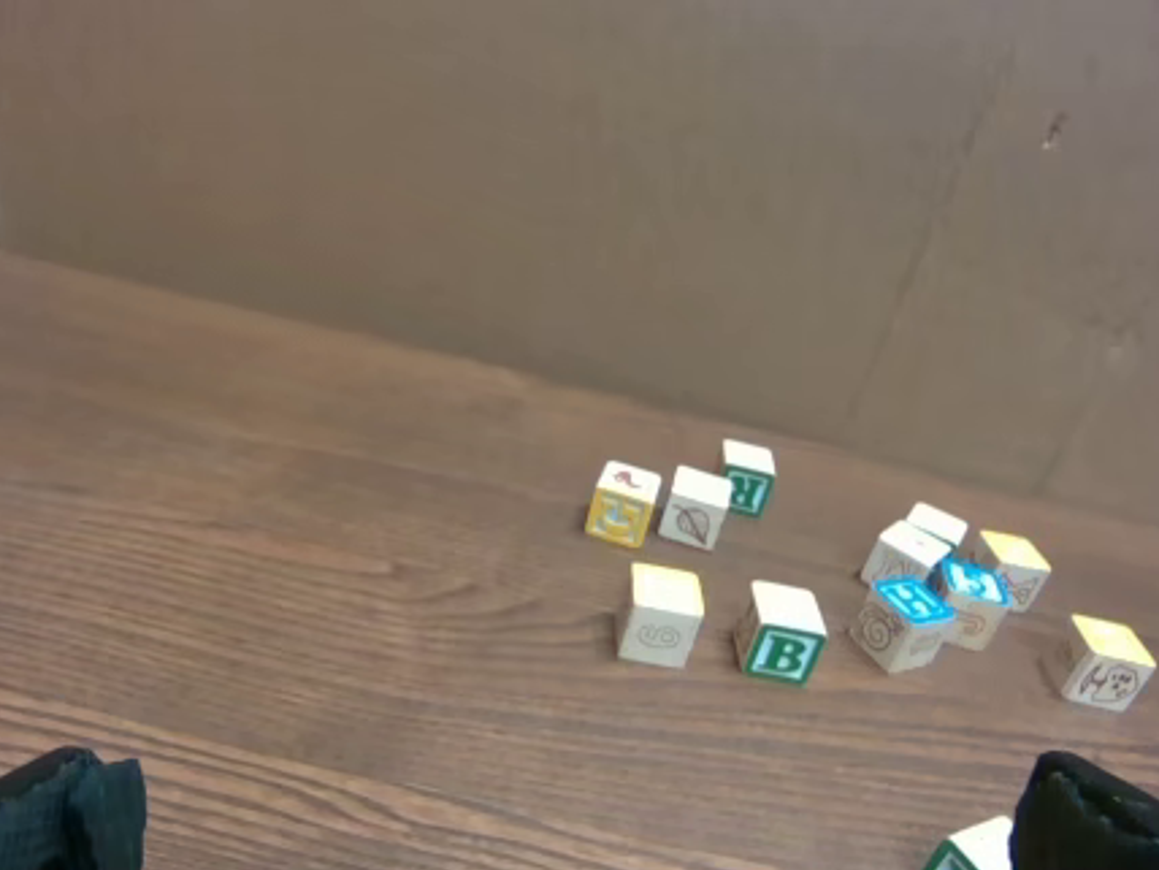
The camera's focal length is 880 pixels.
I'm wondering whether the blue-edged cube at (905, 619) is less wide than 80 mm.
Yes

